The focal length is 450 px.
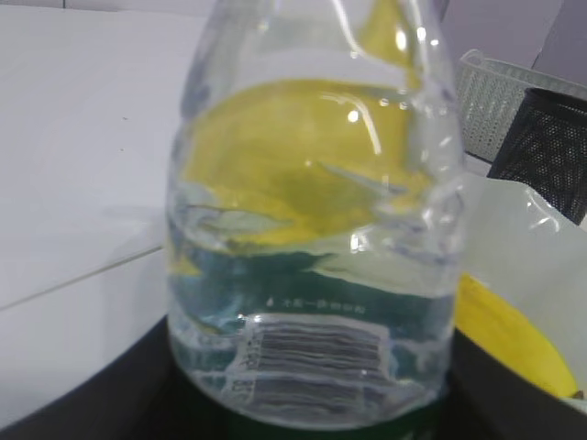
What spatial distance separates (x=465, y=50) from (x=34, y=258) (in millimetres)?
1877

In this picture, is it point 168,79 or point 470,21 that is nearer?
point 168,79

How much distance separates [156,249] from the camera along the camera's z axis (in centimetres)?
24.9

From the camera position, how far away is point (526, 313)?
0.24 metres

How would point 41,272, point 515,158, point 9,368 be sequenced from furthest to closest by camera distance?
1. point 515,158
2. point 41,272
3. point 9,368

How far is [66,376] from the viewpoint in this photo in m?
0.17

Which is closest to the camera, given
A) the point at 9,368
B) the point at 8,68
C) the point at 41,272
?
the point at 9,368

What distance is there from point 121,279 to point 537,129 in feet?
1.03

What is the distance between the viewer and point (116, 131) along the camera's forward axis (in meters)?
0.37

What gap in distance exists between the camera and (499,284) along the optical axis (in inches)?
10.31

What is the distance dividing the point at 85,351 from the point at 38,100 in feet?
0.94

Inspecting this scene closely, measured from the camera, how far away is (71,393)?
0.07 m

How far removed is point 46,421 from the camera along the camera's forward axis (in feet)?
0.21

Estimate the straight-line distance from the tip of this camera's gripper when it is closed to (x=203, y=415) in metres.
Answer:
0.03

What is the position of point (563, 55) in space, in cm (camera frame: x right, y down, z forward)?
(100.9, -56.2, 170.5)

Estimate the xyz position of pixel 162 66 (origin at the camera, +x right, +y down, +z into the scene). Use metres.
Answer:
(-0.163, -0.173, 0.564)

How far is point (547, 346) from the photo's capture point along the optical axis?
0.18m

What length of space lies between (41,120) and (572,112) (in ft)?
1.29

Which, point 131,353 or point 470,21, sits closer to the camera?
point 131,353

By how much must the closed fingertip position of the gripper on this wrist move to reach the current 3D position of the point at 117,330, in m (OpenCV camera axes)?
(-0.078, 0.022, 0.074)

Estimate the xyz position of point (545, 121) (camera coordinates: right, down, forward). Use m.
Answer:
(0.188, -0.063, 0.341)

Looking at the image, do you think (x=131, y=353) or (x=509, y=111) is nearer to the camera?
(x=131, y=353)

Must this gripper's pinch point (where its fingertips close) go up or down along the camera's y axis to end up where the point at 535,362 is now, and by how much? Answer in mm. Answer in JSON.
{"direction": "down", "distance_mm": 29}

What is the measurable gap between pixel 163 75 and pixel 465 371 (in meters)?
0.52

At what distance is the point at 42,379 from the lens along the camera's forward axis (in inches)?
6.60

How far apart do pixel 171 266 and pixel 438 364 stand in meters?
0.16

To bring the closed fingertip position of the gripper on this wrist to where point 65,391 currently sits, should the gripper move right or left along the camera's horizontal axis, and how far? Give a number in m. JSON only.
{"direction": "left", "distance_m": 0.085}
